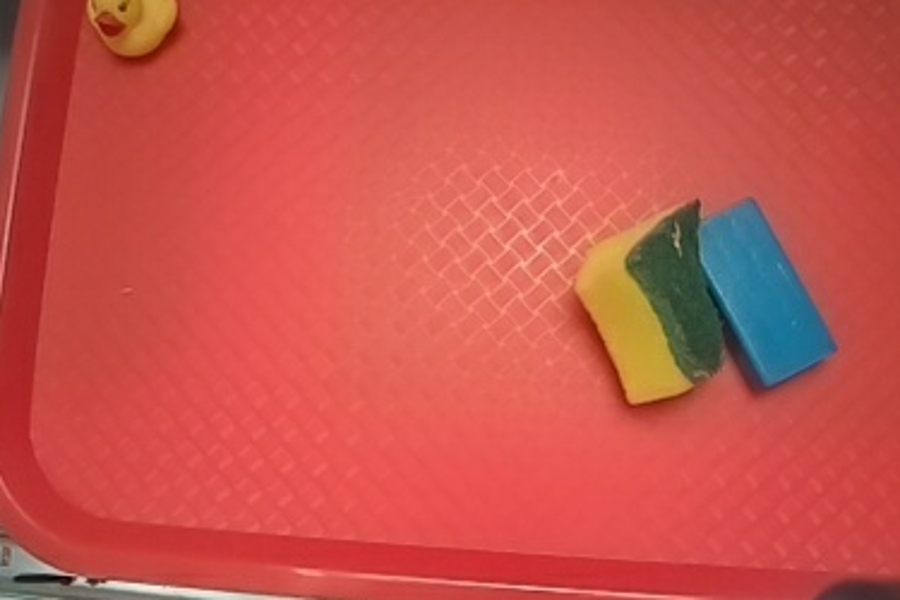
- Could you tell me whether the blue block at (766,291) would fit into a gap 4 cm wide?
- Yes
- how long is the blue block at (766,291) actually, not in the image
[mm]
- 61 mm
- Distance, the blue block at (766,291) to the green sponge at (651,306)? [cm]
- 4.9 cm
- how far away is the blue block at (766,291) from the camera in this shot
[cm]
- 26.5 cm
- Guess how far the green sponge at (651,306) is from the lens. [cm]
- 24.6 cm
